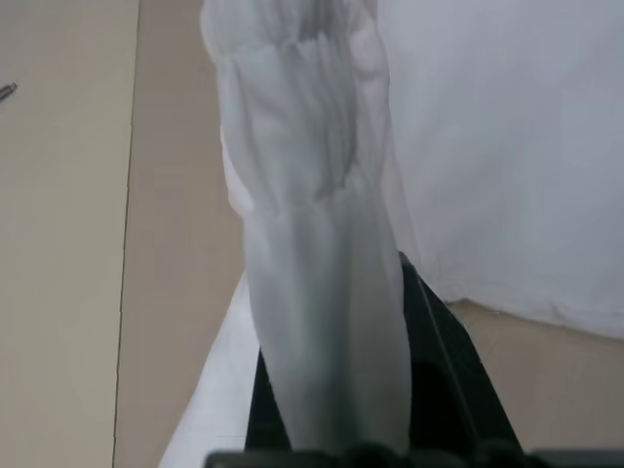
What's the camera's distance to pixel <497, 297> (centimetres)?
17.4
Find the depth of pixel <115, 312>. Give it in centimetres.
25.2
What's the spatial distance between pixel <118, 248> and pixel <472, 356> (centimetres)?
26.1
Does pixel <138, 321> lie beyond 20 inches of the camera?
No
